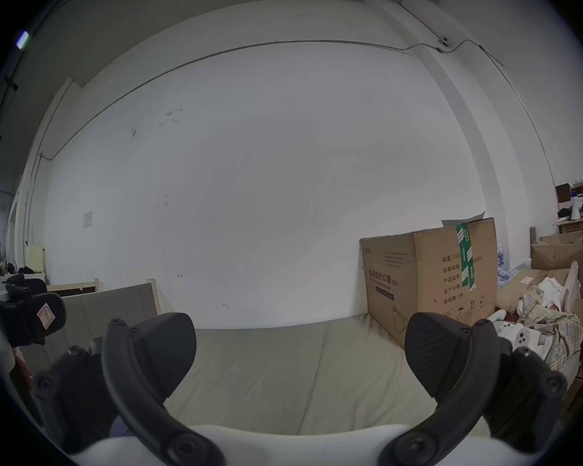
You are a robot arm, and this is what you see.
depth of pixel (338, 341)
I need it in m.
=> It's roughly 0.819 m from the lens.
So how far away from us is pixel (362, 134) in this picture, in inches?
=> Looks like 48.4 in.
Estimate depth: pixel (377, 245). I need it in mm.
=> Roughly 901 mm from the viewpoint.
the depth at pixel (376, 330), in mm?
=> Pixel (376, 330) sits about 849 mm away.
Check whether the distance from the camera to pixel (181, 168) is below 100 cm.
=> no
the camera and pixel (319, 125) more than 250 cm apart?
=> no
